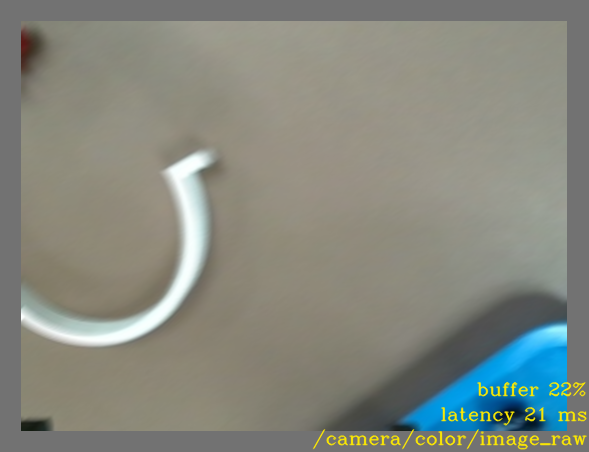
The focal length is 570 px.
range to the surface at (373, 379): 39.0 centimeters
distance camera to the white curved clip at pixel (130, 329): 37.0 centimeters
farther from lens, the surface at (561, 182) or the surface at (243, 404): the surface at (243, 404)
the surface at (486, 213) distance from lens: 35.8 centimeters
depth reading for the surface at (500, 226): 35.9 centimeters
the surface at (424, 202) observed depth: 36.0 centimeters
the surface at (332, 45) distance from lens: 34.3 centimeters
